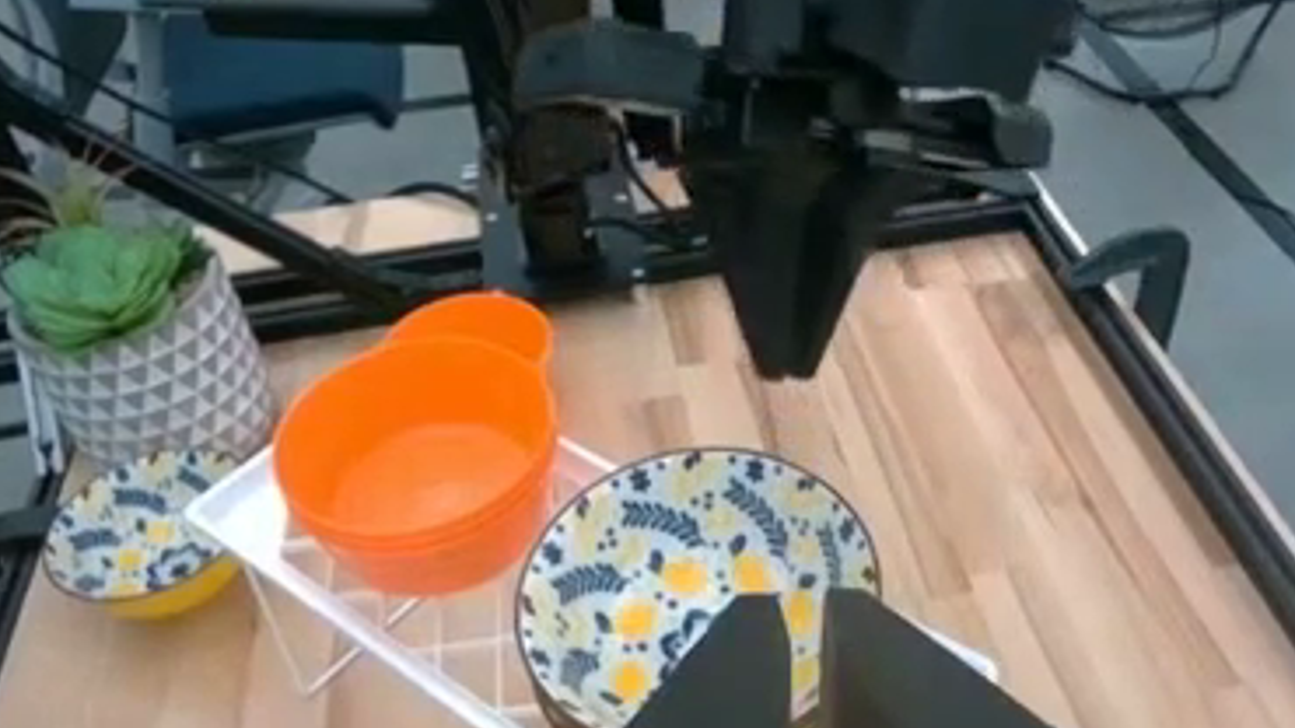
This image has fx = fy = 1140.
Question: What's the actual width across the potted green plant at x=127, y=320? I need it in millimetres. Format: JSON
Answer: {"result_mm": 126}

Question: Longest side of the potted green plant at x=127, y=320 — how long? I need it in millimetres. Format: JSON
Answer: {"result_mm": 178}

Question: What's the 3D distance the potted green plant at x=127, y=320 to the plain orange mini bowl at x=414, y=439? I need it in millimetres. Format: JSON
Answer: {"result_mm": 264}

